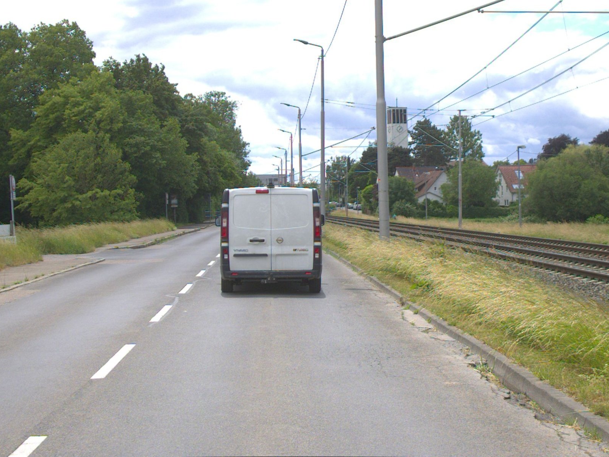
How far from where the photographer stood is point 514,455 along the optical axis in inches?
331

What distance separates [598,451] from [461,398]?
2.31 m

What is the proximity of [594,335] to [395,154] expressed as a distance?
19.0 meters

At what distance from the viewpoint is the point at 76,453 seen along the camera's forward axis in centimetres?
818

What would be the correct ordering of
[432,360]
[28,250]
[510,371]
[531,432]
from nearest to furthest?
[531,432] → [510,371] → [432,360] → [28,250]

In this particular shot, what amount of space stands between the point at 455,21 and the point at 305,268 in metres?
9.39

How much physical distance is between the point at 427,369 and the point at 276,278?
32.1 ft

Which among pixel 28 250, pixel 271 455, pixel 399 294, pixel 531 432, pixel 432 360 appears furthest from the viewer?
pixel 28 250

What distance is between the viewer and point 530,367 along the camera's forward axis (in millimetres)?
12042

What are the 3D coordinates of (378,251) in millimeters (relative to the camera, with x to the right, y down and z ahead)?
(1696, 529, 29929)

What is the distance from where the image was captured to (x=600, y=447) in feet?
28.3

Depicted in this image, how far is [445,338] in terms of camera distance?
1604 cm

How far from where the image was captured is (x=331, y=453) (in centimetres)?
833

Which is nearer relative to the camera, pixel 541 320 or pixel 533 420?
pixel 533 420

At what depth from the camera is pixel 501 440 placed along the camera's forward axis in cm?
883

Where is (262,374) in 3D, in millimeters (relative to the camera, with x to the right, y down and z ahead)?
(-395, 1363, 12217)

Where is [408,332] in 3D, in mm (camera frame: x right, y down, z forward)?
(1332, 1330, 16766)

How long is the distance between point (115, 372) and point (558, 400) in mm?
4338

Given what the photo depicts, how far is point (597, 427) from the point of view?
9.03 meters

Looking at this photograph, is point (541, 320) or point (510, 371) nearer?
point (541, 320)

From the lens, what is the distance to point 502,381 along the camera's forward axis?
41.1 feet

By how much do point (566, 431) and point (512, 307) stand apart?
11.5 ft

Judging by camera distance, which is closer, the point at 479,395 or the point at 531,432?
the point at 531,432
